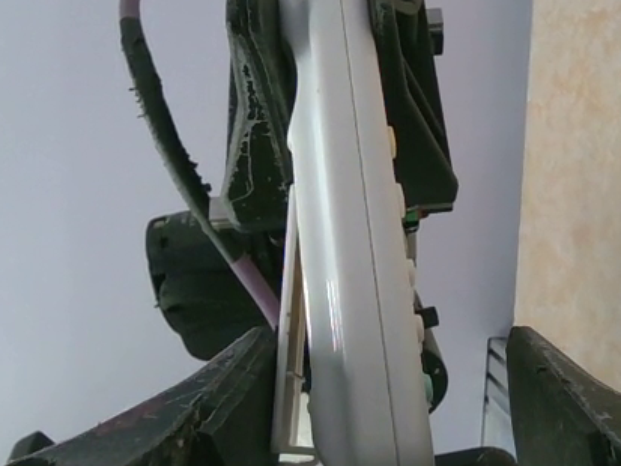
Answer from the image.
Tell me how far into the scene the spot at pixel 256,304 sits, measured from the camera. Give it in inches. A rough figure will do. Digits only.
12
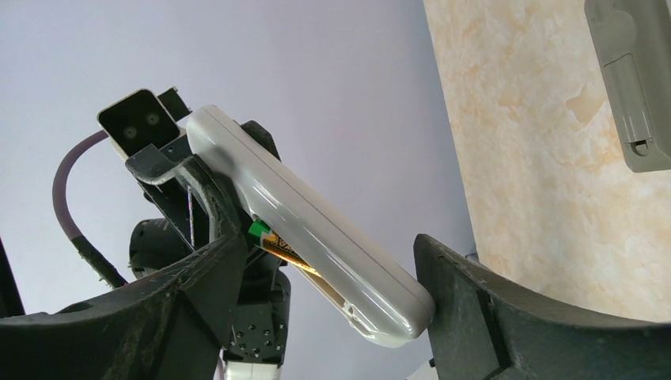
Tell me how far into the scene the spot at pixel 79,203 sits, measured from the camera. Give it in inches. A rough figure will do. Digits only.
26
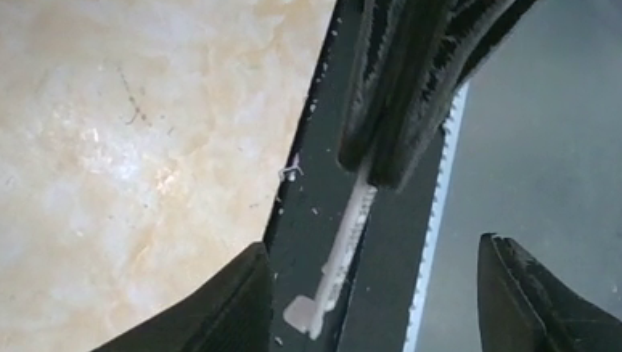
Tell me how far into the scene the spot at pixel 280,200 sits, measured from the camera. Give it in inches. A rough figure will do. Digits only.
16
